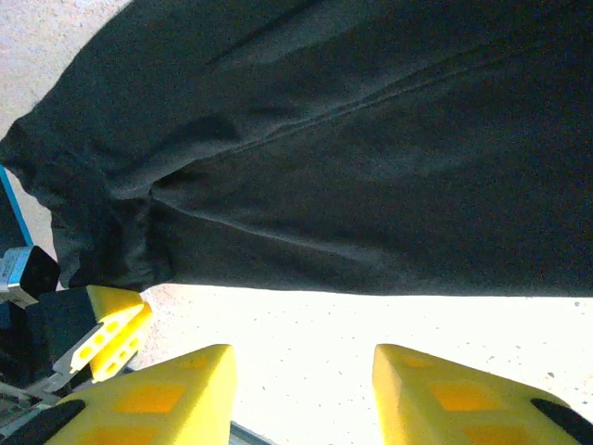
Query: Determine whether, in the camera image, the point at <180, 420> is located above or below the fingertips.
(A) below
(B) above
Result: (A)
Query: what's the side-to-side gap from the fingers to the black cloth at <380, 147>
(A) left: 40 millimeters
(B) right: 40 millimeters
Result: (B)
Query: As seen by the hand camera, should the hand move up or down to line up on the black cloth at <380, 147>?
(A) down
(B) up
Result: (B)
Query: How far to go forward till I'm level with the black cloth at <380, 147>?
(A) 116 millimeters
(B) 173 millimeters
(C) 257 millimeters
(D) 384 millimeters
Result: (A)
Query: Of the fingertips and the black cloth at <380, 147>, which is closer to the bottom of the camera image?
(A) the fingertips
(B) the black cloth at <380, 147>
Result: (A)
